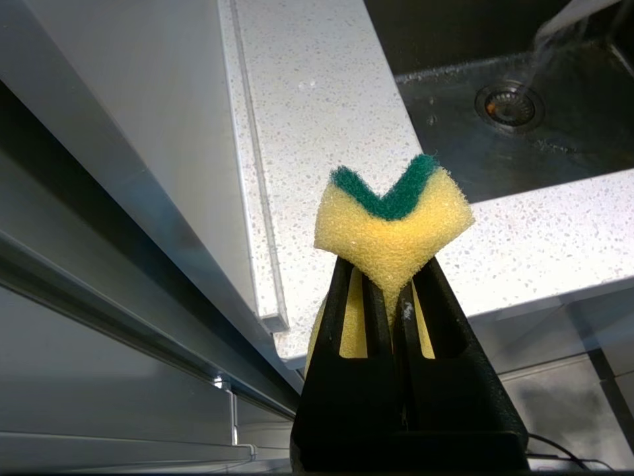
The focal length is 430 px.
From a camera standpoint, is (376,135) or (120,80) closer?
(120,80)

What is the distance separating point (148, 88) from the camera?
0.565 feet

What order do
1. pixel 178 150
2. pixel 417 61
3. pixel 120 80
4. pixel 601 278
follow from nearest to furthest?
1. pixel 120 80
2. pixel 178 150
3. pixel 601 278
4. pixel 417 61

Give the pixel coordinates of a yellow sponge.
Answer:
[389, 231]

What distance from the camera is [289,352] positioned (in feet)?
1.11

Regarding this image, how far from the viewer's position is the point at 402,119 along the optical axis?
1.426 ft

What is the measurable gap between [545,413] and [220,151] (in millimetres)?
1156

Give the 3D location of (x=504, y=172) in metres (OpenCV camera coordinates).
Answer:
(0.302, -0.104, 0.664)

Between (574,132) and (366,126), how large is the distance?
1.545 feet

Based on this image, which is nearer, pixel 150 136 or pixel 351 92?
pixel 150 136

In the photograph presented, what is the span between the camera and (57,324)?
0.536 ft

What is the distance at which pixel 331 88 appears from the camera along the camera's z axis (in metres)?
0.46

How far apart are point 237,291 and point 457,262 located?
0.20 metres

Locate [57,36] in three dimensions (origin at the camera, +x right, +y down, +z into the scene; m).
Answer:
(-0.065, -0.050, 0.112)

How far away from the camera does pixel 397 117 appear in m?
0.44

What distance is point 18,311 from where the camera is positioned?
0.476 feet

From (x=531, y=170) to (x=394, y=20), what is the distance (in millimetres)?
326

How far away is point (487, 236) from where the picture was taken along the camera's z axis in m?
0.36
